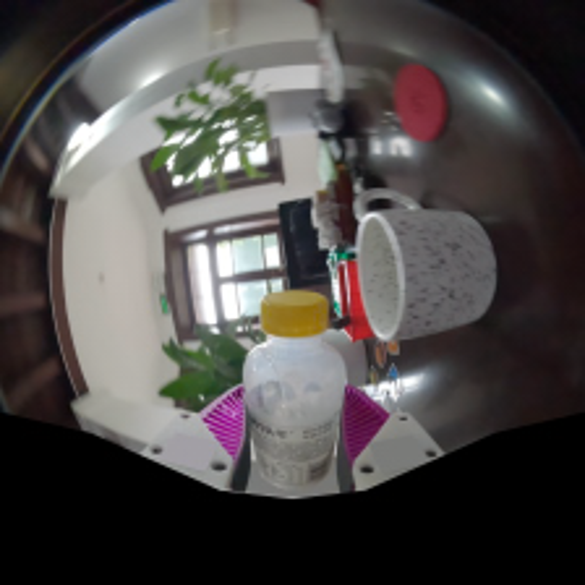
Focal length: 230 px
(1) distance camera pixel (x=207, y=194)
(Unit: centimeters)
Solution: 480.3 cm
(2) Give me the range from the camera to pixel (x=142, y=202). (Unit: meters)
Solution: 4.215 m
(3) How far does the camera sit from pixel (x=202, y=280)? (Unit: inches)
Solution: 218.9 in
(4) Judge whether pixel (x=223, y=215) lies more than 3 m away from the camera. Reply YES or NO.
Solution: YES
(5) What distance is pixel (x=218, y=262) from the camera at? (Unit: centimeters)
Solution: 555.2 cm
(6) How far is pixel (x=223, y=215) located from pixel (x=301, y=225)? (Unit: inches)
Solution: 171.7 in
